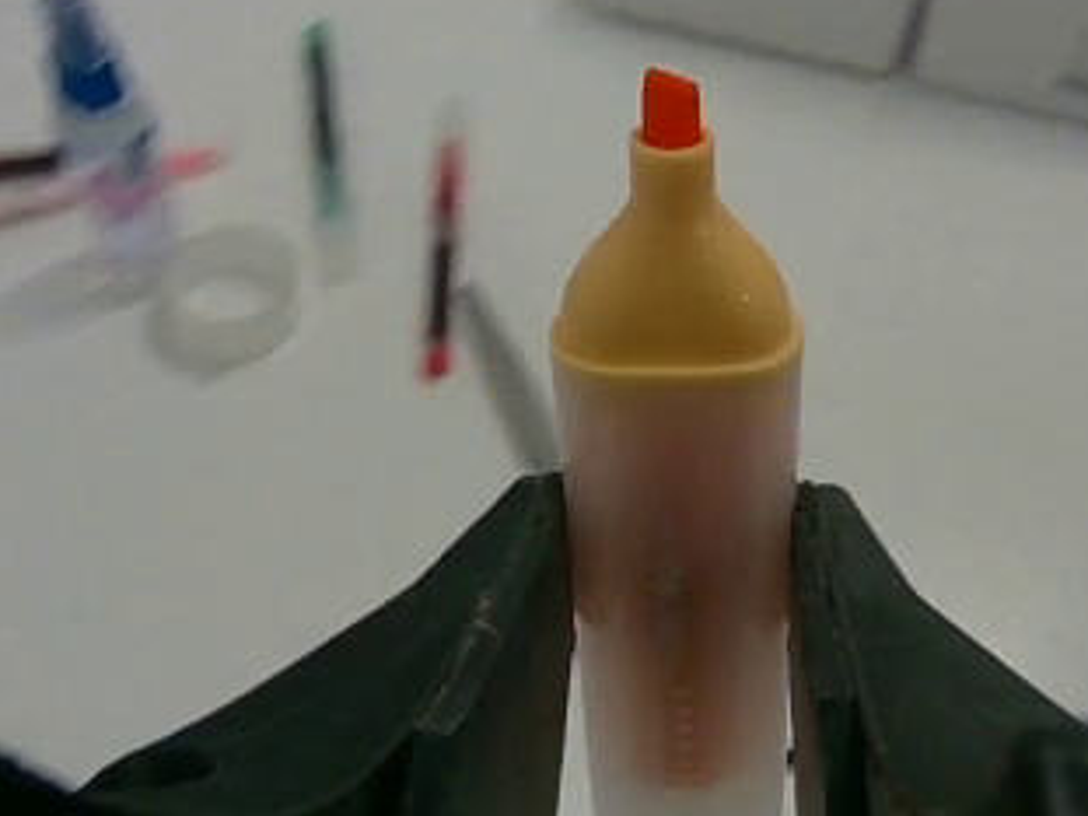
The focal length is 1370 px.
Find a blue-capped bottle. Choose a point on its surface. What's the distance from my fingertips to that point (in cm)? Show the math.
Where the fingertips would meet: at (676, 510), depth ≈ 14.9 cm
Blue-capped bottle: at (110, 131), depth ≈ 44.5 cm
Forward = object depth − fingertip depth = 44.5 − 14.9 = 29.6 cm
Right of the fingertips ≈ -19.7 cm
Down from the fingertips ≈ -9.1 cm
Distance = √(forward² + right² + down²) = √(29.6² + (-19.7)² + (-9.1)²) = 36.7 cm
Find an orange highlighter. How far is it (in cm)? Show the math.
Location: (676, 341)
Edge pixels: (564, 471), (795, 471)
Apparent span = 795 − 564 = 231 px
Actual span ≈ 2.2 cm
Depth = focal length × actual span / apparent span = 1370 × 2.2 / 231 = 13.0 cm
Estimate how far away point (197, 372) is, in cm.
47.0
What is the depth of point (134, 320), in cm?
47.9
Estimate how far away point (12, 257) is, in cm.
48.8
